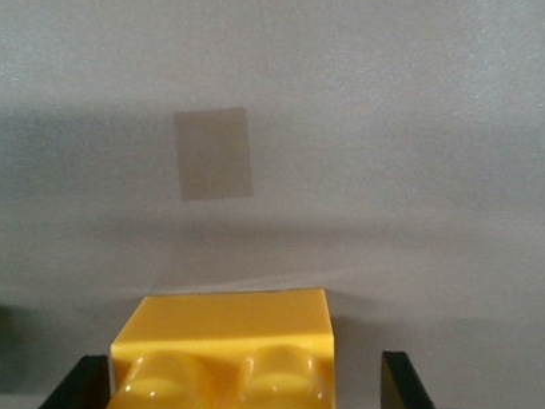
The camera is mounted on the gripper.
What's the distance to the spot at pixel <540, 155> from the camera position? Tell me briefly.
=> 17.4 cm.
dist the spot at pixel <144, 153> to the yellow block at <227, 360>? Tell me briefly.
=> I get 7.3 cm.
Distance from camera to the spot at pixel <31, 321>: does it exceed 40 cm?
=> no
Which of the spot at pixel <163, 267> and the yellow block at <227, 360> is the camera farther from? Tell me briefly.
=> The spot at pixel <163, 267> is more distant.
